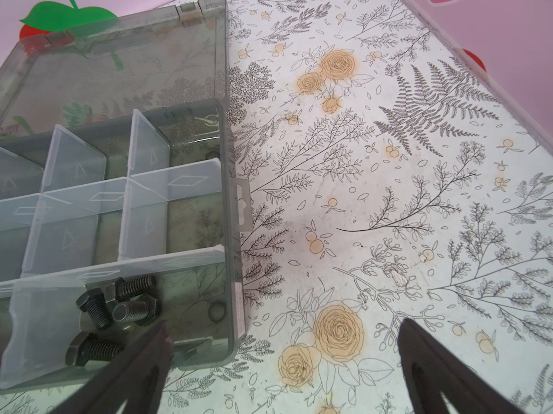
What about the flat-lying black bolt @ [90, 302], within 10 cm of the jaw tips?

No

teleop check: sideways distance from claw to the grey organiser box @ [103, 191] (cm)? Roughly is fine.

My estimate is 16 cm to the left.

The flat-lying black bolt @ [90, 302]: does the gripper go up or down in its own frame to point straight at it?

Shift down.

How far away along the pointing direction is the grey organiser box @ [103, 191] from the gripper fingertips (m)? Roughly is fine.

Something like 0.12 m.

